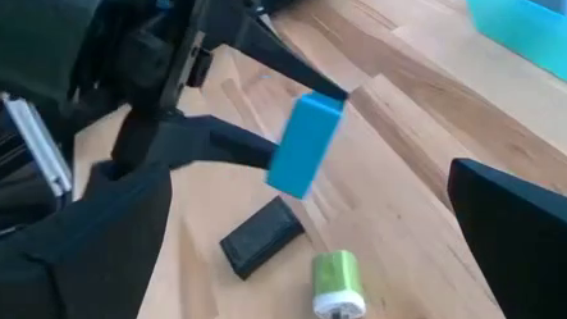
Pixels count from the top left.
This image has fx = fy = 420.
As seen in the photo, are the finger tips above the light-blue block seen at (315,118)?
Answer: No.
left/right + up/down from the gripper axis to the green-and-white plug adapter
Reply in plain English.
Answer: You'd go 2.5 centimetres right and 13.7 centimetres down.
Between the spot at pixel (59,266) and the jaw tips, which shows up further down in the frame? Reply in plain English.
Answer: In the frame, the spot at pixel (59,266) appears further down.
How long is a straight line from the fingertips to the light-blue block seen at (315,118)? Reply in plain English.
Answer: Distance is 4.1 centimetres.
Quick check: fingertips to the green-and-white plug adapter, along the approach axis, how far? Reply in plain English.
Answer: The green-and-white plug adapter is 11.7 centimetres ahead.
